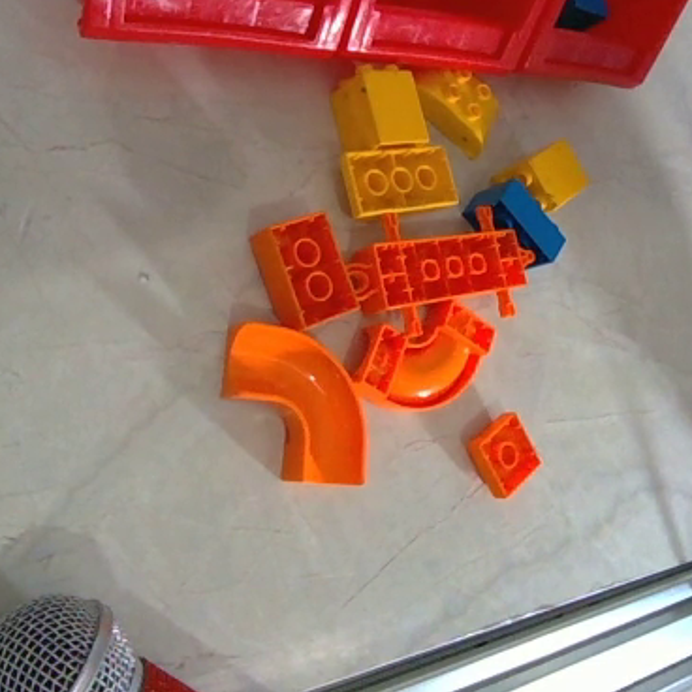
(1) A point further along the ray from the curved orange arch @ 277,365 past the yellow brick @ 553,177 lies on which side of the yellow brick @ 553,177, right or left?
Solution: right
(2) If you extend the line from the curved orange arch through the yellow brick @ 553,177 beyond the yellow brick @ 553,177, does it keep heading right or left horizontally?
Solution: right
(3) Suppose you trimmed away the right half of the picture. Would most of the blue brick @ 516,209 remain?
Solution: no
